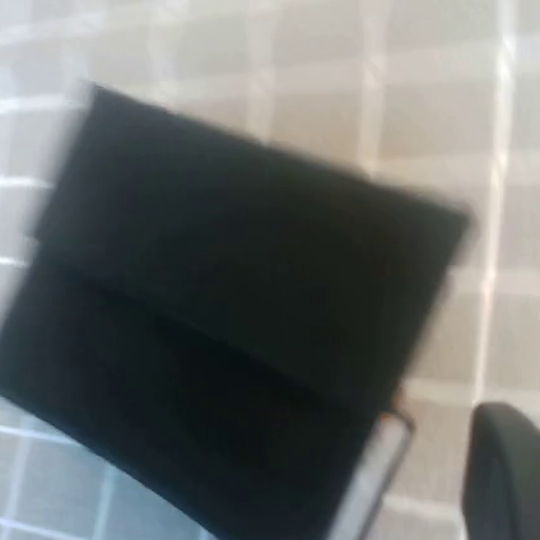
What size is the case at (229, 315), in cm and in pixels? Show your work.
Physical span: about 13.2 cm
Edges: (158, 495), (294, 154)
Span in pixels = sqrt((294 - 158)^2 + (495 - 154)^2) = 367 px
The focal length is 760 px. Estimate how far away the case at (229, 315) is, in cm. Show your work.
Distance from the camera = focal length * physical span / span in pixels = 760 * 13.2 / 367 = 27.3 cm
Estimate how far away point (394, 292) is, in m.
0.25
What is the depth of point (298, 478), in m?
0.25
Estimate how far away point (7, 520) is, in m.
0.34
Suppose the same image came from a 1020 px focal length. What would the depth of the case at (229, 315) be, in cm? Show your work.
Distance from the camera = focal length * physical span / span in pixels = 1020 * 13.2 / 367 = 36.7 cm
